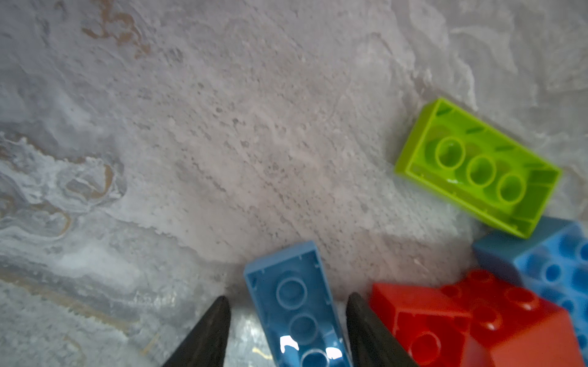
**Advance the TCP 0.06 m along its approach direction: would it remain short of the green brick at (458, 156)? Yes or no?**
No.

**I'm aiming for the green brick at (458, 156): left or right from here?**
right

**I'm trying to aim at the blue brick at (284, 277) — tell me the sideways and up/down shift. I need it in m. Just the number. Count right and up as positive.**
[+0.000, +0.020]

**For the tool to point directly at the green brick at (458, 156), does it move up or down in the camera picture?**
up

